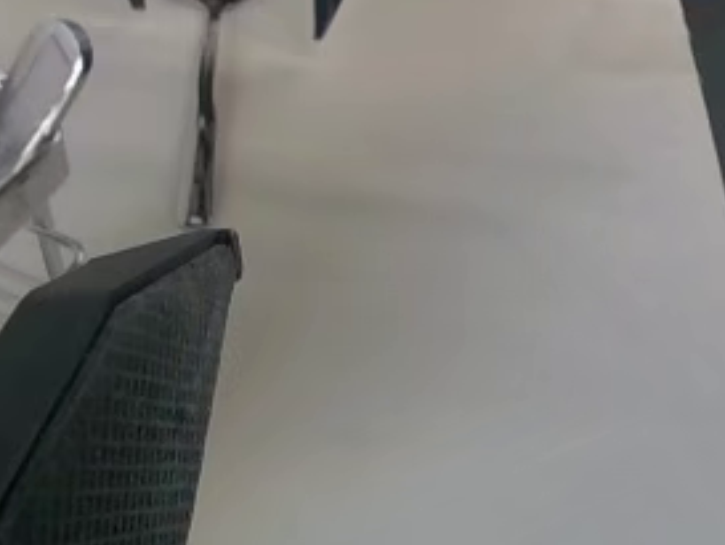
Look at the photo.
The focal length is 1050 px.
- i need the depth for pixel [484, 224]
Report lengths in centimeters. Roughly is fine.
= 37
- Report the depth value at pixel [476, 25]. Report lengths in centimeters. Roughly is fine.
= 45
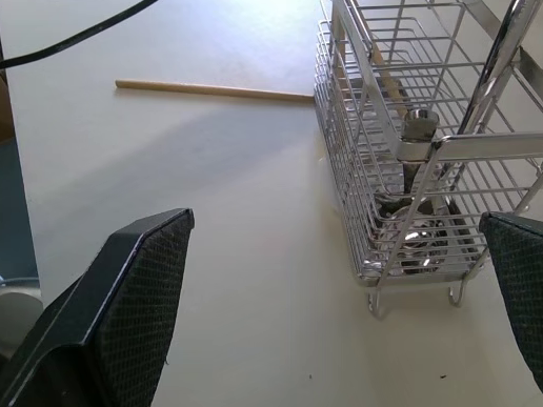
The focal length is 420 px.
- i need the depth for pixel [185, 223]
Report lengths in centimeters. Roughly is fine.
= 10
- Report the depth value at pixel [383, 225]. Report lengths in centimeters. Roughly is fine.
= 24
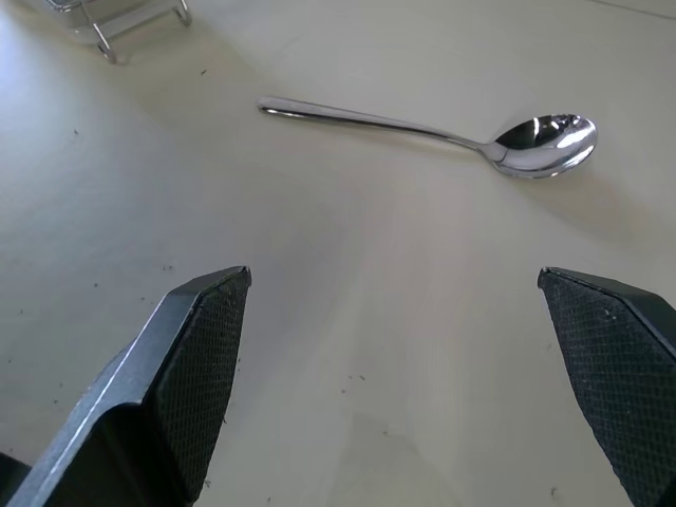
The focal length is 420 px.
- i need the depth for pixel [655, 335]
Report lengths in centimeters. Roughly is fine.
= 7
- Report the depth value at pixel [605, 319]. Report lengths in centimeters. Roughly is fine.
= 8
